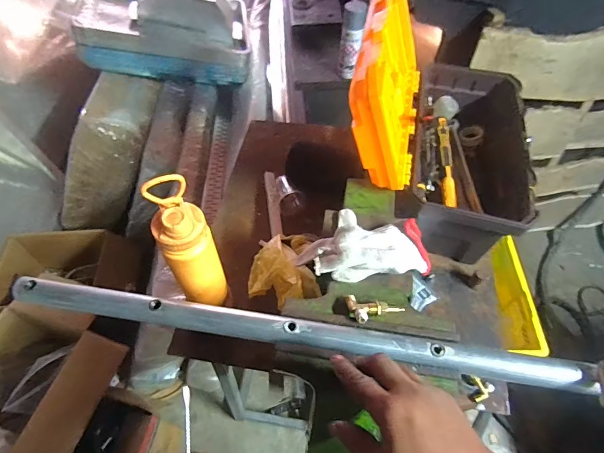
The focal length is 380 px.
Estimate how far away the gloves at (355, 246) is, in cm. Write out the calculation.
Edge pixels: (302, 250), (431, 271)
Actual size ≈ 18.7 cm
Size in pixels = √((431 - 302)² + (271 - 250)²) = 131 px
Depth = focal length × actual size / size in pixels = 380 × 18.7 / 131 = 54.2 cm
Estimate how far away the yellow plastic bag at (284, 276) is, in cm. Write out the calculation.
Edge pixels: (247, 288), (320, 288)
Actual size ≈ 13.4 cm
Size in pixels = 320 - 247 = 73 px
Depth = focal length × actual size / size in pixels = 380 × 13.4 / 73 = 69.8 cm
